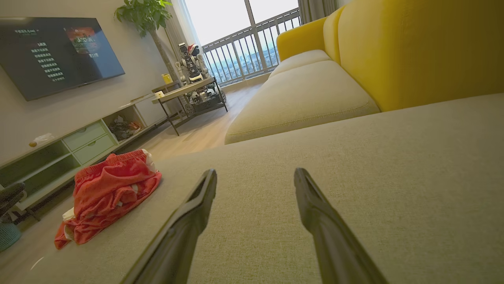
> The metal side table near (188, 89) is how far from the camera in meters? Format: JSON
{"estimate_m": 2.11}
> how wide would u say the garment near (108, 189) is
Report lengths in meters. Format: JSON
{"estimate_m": 0.12}
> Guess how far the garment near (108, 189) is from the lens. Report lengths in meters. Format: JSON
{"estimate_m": 0.37}
